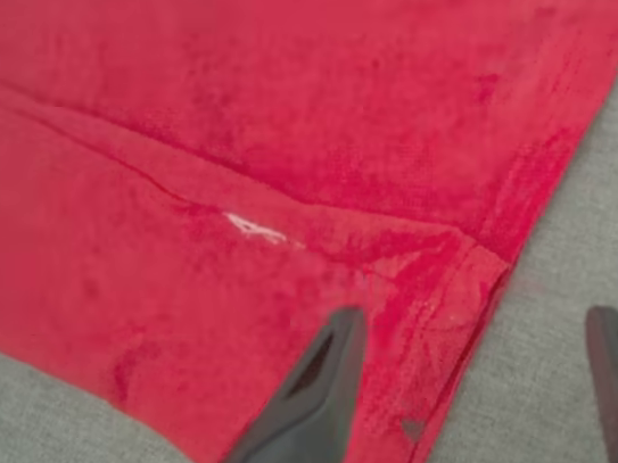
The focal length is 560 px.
How far into the scene is the spot at pixel [529, 164], counting from the camera?
[1] 4.5 cm
[2] 35.0 cm
[3] 8.9 cm
[4] 17.7 cm
4

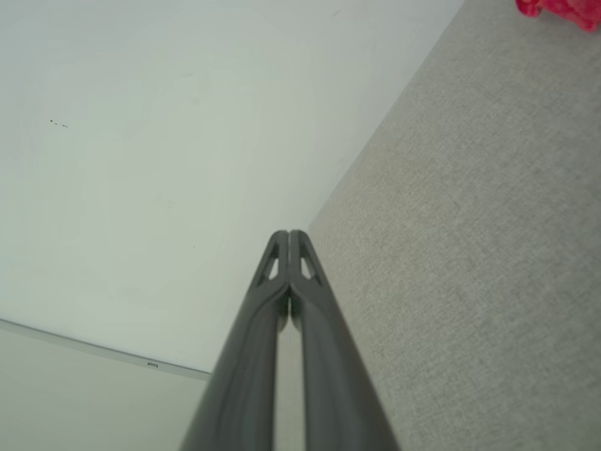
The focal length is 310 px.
How far into the scene is the spot at pixel [272, 121], counting from the camera?
[1] 30.8 cm
[2] 60.1 cm
[3] 117.2 cm
[4] 228.8 cm
2

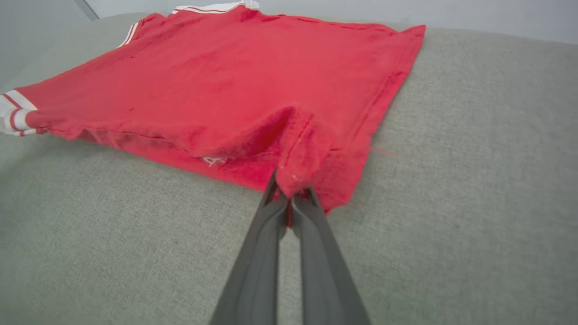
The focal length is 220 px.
How far into the scene is the spot at pixel [162, 248], counting from the camera?
[1] 17.4 cm
[2] 8.1 cm
1

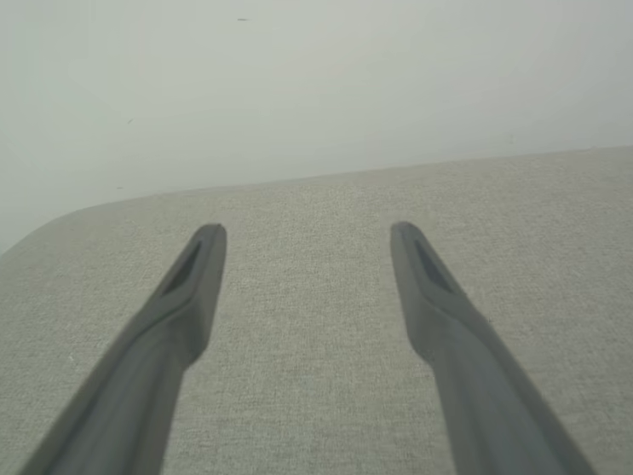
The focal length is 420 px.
How far into the scene is the spot at pixel [501, 240], counting from the camera?
[1] 10.1 cm
[2] 31.3 cm
[3] 5.7 cm
[4] 17.8 cm
2

